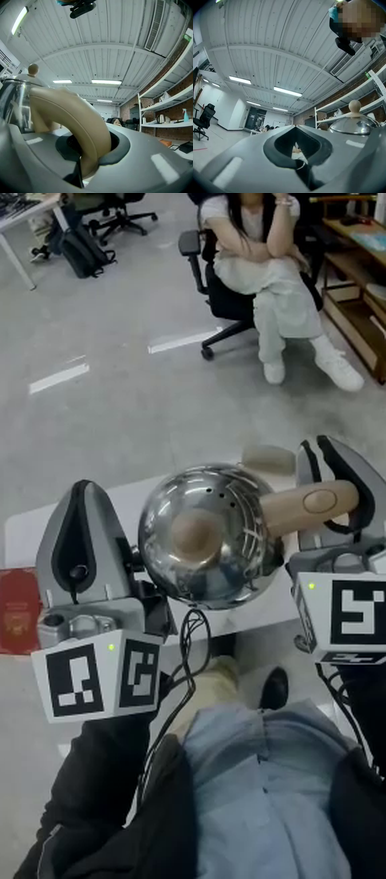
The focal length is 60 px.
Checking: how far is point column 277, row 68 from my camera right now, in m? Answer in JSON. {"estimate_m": 1.79}
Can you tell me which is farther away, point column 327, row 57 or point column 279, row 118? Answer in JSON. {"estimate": "point column 279, row 118"}
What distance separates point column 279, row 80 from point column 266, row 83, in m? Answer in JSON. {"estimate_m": 0.70}
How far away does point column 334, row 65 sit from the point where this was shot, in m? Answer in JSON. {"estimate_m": 1.31}
